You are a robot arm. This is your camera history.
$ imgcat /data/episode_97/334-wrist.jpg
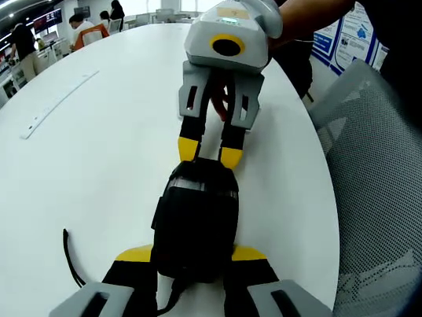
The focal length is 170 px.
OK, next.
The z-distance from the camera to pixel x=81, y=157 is 19 cm.
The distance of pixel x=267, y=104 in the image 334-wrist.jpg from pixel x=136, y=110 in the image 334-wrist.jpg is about 24 cm.
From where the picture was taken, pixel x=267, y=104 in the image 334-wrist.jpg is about 30 cm away.
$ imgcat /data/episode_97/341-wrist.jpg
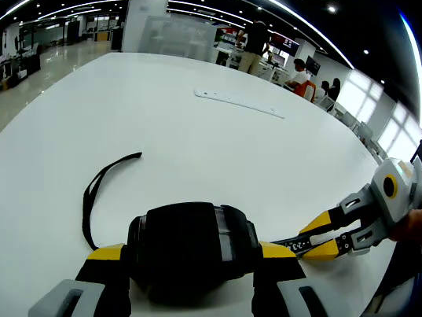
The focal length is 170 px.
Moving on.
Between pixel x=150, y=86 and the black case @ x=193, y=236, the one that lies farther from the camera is pixel x=150, y=86.
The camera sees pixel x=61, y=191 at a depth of 13 cm.
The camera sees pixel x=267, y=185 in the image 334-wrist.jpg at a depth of 19 cm.
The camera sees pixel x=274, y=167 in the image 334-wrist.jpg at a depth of 21 cm.
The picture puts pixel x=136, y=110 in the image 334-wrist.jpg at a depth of 26 cm.
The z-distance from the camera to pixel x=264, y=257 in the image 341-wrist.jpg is 8 cm.
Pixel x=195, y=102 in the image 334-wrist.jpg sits 17 cm from the camera.
